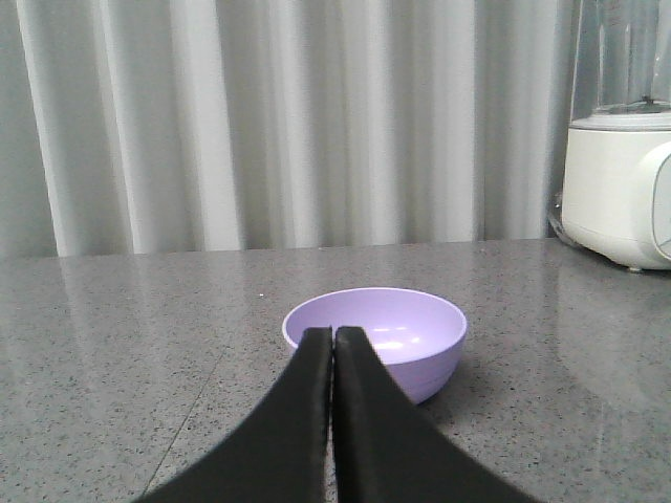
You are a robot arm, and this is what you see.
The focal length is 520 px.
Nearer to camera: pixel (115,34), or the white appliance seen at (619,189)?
The white appliance seen at (619,189)
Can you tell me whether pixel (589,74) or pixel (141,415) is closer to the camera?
Pixel (141,415)
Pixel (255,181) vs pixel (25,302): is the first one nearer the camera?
No
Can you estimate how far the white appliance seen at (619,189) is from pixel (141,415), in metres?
0.532 m
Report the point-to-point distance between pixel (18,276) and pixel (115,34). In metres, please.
0.367 m
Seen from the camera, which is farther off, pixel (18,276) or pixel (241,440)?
Pixel (18,276)
